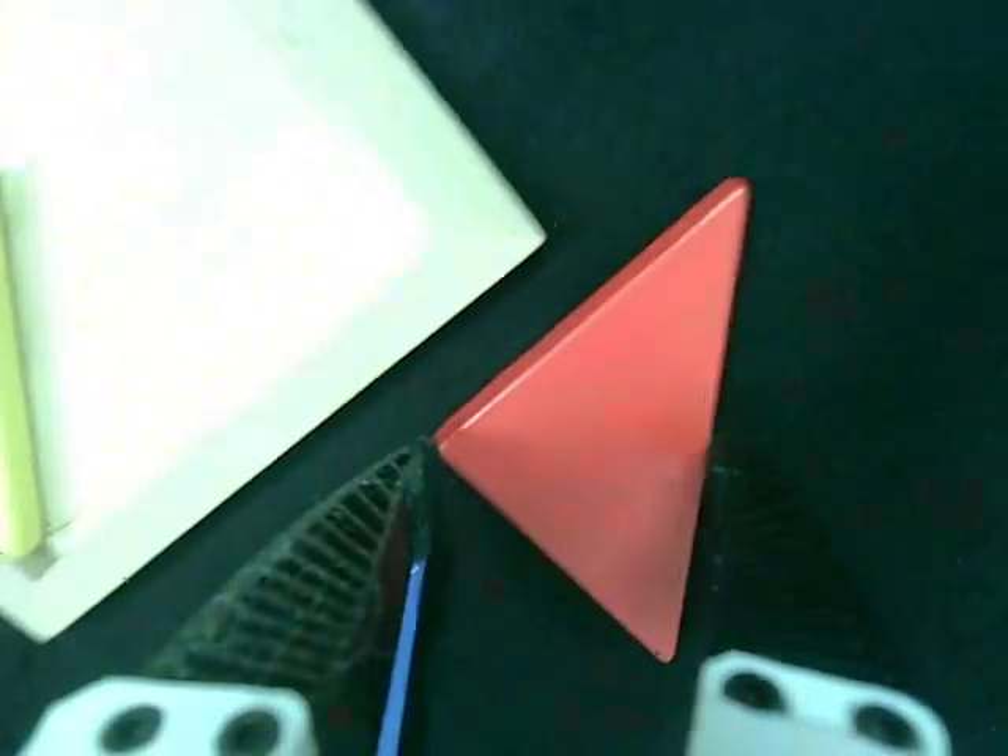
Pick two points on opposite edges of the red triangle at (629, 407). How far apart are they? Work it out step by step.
True size ~ 4.2 cm
Opposite edges: (490, 384), (712, 421)
Size in the image = sqrt((712 - 490)**2 + (421 - 384)**2) = 225 px
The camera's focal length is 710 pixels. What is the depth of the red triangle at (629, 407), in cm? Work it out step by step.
Depth = focal length * true size / size in the image = 710 * 4.2 / 225 = 13.3 cm
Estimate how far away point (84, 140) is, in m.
0.116
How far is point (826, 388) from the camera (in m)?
0.138
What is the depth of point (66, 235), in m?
0.120
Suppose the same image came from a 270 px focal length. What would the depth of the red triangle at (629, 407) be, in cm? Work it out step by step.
Depth = focal length * true size / size in the image = 270 * 4.2 / 225 = 5.0 cm
